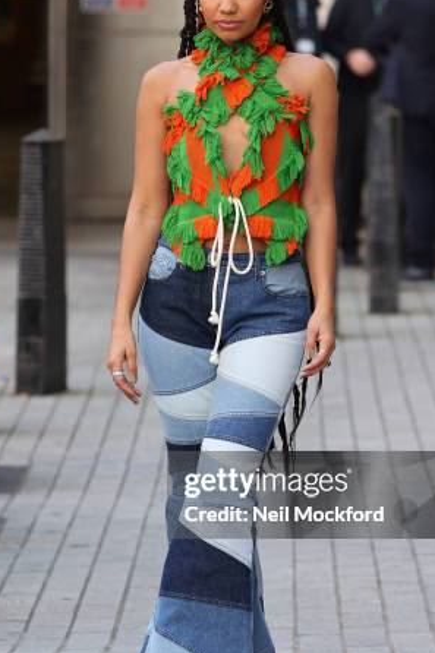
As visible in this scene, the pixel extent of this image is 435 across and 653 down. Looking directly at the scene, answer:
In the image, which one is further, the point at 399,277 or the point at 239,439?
the point at 399,277

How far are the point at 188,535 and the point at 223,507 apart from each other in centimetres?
11

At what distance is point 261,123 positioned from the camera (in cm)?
493

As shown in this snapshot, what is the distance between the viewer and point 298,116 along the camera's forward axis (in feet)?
16.3

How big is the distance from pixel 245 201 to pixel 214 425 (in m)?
0.49

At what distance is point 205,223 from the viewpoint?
16.2 feet

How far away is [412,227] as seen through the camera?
1415cm

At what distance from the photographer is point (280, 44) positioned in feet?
16.6

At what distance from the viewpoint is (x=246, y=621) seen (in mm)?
4975

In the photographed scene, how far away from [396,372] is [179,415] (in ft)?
19.5

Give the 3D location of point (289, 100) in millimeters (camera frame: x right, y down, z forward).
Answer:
(156, -493, 4964)

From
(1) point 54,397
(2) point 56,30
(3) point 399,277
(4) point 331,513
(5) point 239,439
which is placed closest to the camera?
(5) point 239,439

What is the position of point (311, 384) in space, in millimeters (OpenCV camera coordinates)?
(415, 256, 10073)

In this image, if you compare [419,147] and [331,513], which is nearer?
[331,513]

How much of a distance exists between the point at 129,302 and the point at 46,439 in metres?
4.28

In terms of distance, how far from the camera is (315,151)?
5.01 meters

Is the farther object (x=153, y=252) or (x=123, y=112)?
(x=123, y=112)

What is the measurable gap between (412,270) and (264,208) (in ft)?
30.7

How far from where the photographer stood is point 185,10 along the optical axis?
16.9 ft

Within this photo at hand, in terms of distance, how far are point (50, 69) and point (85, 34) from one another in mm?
376

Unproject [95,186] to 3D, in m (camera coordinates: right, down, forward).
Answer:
(-0.91, -1.05, 17.14)

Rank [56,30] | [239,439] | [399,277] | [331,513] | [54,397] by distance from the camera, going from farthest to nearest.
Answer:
[56,30] → [399,277] → [54,397] → [331,513] → [239,439]

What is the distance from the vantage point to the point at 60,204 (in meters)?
10.4
